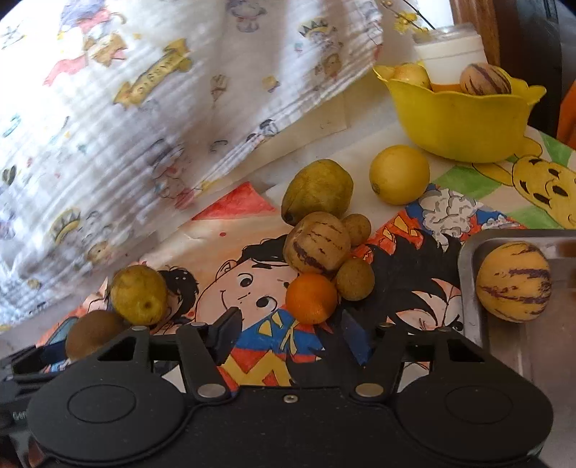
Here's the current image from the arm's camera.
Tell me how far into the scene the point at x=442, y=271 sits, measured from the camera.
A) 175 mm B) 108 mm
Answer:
A)
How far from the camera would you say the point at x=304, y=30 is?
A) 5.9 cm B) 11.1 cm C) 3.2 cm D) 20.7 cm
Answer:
D)
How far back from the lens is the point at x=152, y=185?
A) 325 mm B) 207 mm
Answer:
B)
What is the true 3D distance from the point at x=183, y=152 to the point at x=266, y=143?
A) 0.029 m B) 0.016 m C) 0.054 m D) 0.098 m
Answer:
D)
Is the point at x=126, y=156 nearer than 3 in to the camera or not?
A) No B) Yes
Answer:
A)
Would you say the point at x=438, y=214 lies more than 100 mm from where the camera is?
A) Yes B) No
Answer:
A)
